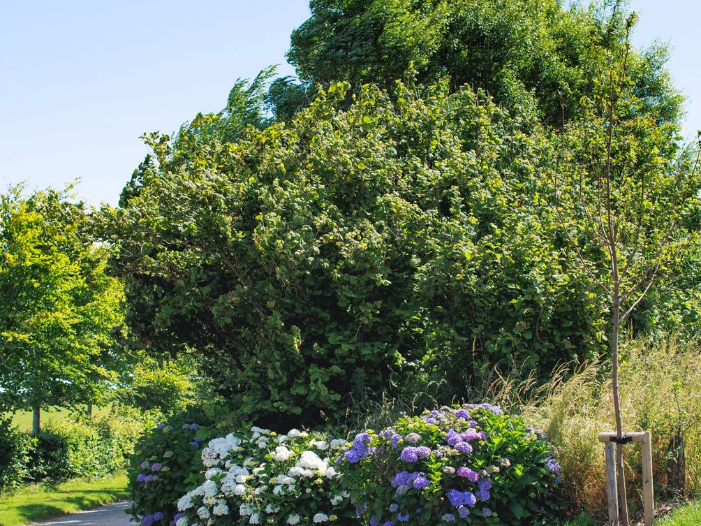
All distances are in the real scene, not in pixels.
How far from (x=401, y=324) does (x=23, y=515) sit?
42.2 ft

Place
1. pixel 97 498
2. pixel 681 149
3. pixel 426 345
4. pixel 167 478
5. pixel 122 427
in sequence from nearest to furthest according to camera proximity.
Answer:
pixel 167 478 → pixel 426 345 → pixel 681 149 → pixel 97 498 → pixel 122 427

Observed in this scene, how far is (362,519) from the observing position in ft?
35.6

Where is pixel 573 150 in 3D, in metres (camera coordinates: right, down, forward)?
(4.11, -2.06, 16.99)

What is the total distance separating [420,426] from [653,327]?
20.3 feet

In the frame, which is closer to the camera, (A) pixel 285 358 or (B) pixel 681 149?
(A) pixel 285 358

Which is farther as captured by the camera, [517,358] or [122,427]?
[122,427]

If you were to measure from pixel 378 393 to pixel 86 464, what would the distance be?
2182 cm

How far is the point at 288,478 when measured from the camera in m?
10.7

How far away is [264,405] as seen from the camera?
13.0 metres

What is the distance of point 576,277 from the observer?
12.3 metres

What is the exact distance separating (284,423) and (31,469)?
18.1m

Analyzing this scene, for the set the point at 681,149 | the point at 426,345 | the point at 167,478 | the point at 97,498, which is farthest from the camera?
the point at 97,498

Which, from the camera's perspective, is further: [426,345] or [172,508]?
[426,345]

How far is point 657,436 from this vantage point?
10.6 m

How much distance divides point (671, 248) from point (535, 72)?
12.3 m

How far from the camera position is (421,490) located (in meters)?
9.47

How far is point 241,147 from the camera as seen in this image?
594 inches

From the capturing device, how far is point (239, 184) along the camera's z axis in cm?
1372

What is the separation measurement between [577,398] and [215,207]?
576cm

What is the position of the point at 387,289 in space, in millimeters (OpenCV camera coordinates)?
(551, 393, 13497)

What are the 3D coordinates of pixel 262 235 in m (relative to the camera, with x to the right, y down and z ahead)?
(-1.19, -0.36, 12.34)

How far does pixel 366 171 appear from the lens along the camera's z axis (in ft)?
44.9
